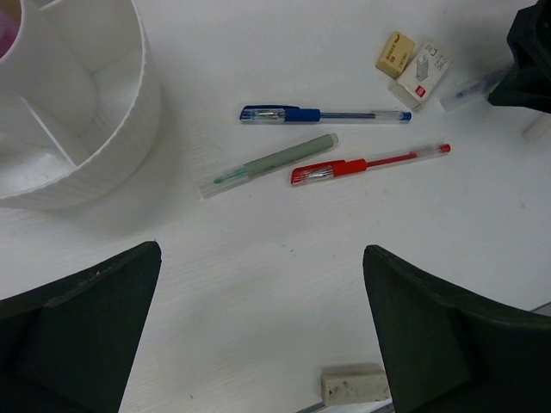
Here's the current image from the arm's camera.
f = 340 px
Question: If you stretched a string from the cream eraser near 353,384 straight to the red pen near 370,163, how long would it be? [m] Roughly is fine.
Answer: 0.18 m.

